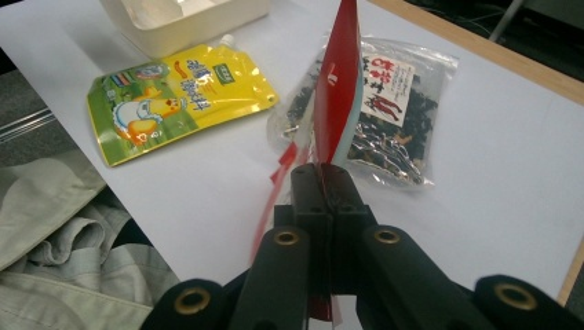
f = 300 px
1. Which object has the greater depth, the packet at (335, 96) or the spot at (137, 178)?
spot at (137, 178)
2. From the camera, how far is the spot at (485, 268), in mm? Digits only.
266
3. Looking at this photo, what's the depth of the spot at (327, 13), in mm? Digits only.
498
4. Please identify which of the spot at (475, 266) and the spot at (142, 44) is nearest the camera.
spot at (475, 266)
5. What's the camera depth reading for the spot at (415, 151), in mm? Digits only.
307
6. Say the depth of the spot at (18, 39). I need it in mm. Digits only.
421
